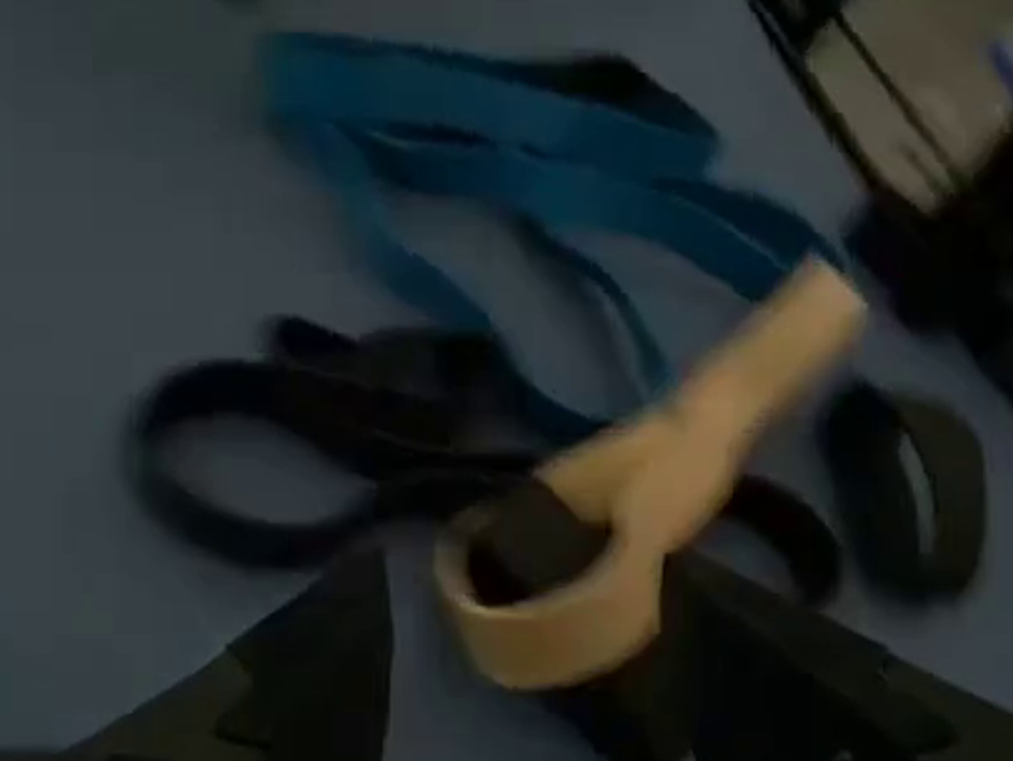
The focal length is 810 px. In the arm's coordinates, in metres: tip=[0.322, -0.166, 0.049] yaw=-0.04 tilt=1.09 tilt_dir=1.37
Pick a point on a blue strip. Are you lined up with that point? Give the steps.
Blue strip: pixel (421, 118)
Going straight down, the gripper lands at: (441, 723)
Gap right in the picture: about -0.015 m
Gap up in the picture: about 0.163 m
Picture right, in the arm's axes = (cos(yaw), sin(yaw)) = (cos(-0.04), sin(-0.04)) = (0.999, -0.040)
Picture up, in the arm's axes = (-sin(yaw), cos(yaw)) = (0.040, 0.999)
Move = gap right * picture right + gap up * picture up = -0.015 * (0.999, -0.040) + 0.163 * (0.040, 0.999) = (-0.008, 0.163) m
Target = tip + move = (0.322, -0.166) + (-0.008, 0.163) = (0.314, -0.003) m
Distance to move = sqrt((-0.008)^2 + 0.163^2) = 0.163 m
Lined up (within 0.02 m)? 0.163 >= 0.02, so no
